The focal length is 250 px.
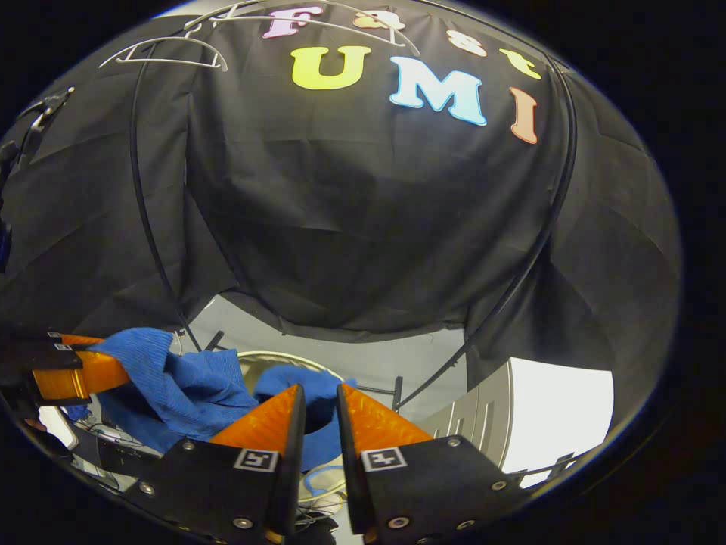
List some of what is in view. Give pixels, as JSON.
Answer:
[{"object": "garment", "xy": [190, 390]}, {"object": "black rack rail", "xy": [144, 212]}, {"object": "white ribbed cabinet", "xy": [553, 409]}, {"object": "hamper", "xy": [280, 357]}]

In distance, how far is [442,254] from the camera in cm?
95.7

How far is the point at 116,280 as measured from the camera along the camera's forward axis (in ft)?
1.800

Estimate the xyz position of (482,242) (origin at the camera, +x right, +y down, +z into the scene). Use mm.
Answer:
(511, -142, 930)

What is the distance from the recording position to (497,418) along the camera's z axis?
36.2 centimetres

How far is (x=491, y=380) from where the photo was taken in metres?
0.479

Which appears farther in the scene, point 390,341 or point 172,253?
point 390,341

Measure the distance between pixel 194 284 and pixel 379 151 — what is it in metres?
1.014

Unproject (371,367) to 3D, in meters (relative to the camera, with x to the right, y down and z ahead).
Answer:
(0.057, 0.523, 1.106)

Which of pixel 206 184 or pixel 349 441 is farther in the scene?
pixel 206 184

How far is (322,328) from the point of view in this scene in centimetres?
121.6

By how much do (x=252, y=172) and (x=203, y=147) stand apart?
0.249 metres

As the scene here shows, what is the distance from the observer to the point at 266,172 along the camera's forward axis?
0.729 m

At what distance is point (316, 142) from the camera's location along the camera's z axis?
2.219 feet

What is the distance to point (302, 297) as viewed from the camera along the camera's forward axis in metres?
1.090

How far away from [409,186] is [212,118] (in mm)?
772

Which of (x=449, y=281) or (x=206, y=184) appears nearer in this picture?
(x=206, y=184)

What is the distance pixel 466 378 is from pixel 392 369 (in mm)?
457
